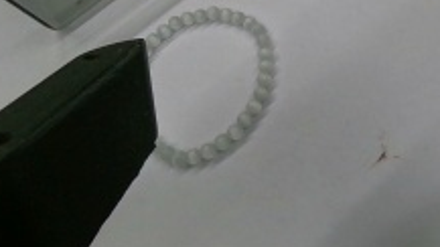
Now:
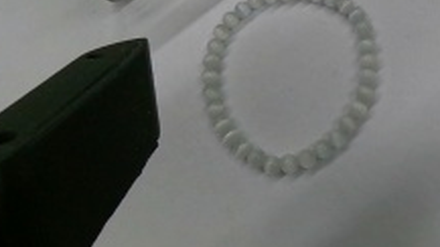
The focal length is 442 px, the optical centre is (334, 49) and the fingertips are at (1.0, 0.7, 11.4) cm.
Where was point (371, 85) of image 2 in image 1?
[268, 87]
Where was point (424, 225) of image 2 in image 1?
[308, 203]
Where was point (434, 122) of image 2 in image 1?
[320, 115]
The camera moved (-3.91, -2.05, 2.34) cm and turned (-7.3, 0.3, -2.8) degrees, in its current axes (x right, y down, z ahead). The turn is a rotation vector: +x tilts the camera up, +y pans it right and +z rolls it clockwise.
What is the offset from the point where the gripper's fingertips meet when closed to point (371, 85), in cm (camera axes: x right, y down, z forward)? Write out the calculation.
Match in image 1: (268, 87)
Lens distortion: small
With the camera's turn undone = (268, 87) rotated by (7.3, -0.3, 2.8) degrees = (265, 27)
Shift in x = 265 - 371 = -106 px
Pixels from centre = 265 - 334 = -69 px
Depth = (focal length * move right - pixels from centre * move ahead) / shift = (442 * (-3.91) - (-69) * 2.34) / (-106) = (-1728.22 - (-161.46)) / (-106) = -1566.76 / (-106) = 14.8 cm
Right of the camera = (x - centre x) * depth / focal length = (371 - 334) * 14.8 / 442 = 1.2 cm
Down from the camera = (y - centre y) * depth / focal length = (85 - 49) * 14.8 / 442 = 1.2 cm
Offset = (right, down, depth) - fingertips = (1.2, 1.2, 14.8) - (1.0, 0.7, 11.4) = (0.2, 0.5, 3.4) cm
Between the fingers? no
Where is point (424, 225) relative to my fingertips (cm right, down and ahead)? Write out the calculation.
Match in image 1: (308, 203)
Lens distortion: small
With the camera's turn undone = (308, 203) rotated by (7.3, -0.3, 2.8) degrees = (301, 141)
Shift in x = 301 - 424 = -123 px
Pixels from centre = 301 - 334 = -33 px
Depth = (focal length * move right - pixels from centre * move ahead) / shift = (442 * (-3.91) - (-33) * 2.34) / (-123) = (-1728.22 - (-77.22)) / (-123) = -1651 / (-123) = 13.4 cm
Right of the camera = (x - centre x) * depth / focal length = (424 - 334) * 13.4 / 442 = 2.7 cm
Down from the camera = (y - centre y) * depth / focal length = (225 - 49) * 13.4 / 442 = 5.3 cm
Offset = (right, down, depth) - fingertips = (2.7, 5.3, 13.4) - (1.0, 0.7, 11.4) = (1.7, 4.6, 2.0) cm
Between the fingers? no
